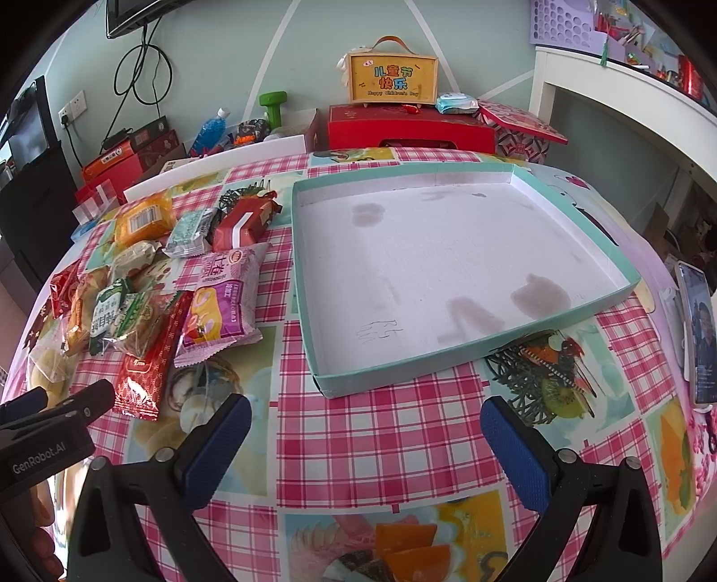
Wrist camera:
Q1. Tell me the distance from the viewpoint to the point at (x=196, y=431).
A1. The distance between the camera and the point at (x=196, y=431) comes out to 0.072 m.

Q2. The point at (x=528, y=189) from the point at (x=153, y=261), distance?
A2. The distance of the point at (x=528, y=189) from the point at (x=153, y=261) is about 0.471 m.

Q3. What's the camera depth reading for the point at (x=465, y=483)?
A3. Along the camera's viewing axis, the point at (x=465, y=483) is 0.120 m out.

Q4. Of the point at (x=158, y=420) and the point at (x=153, y=261), which sits deeper in the scene?
A4. In terms of distance to the camera, between the point at (x=158, y=420) and the point at (x=153, y=261) the larger belongs to the point at (x=153, y=261).

Q5. Order the point at (x=534, y=348) and the point at (x=528, y=189) by distance to the camera: which is closest?
A5. Comparing how far the point at (x=534, y=348) and the point at (x=528, y=189) are from the camera, the nearer is the point at (x=534, y=348).

Q6. Estimate the camera's range to the point at (x=195, y=313).
A6. From the lens, the point at (x=195, y=313) is about 0.155 m away.

Q7. Measure the straight-line distance from the point at (x=196, y=431) to the point at (x=534, y=348).
A7. Between the point at (x=196, y=431) and the point at (x=534, y=348), the distance is 0.197 m.

